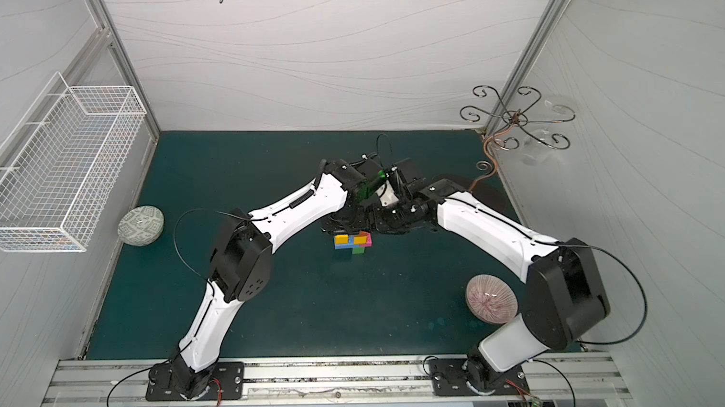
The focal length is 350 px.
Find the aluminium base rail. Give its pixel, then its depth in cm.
(597, 378), 76.3 cm
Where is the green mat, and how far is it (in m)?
(440, 292), 0.842 m
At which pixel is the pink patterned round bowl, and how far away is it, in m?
(492, 300), 0.847 m
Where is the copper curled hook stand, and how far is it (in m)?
(510, 120), 0.825 m
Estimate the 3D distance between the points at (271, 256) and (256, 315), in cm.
40.9
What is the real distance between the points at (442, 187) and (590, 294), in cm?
25.6
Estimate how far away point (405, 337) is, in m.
0.814
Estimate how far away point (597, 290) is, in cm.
47.0
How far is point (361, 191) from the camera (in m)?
0.649
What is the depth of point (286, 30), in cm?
97.0
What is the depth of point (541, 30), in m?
0.959
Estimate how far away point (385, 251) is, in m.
0.931
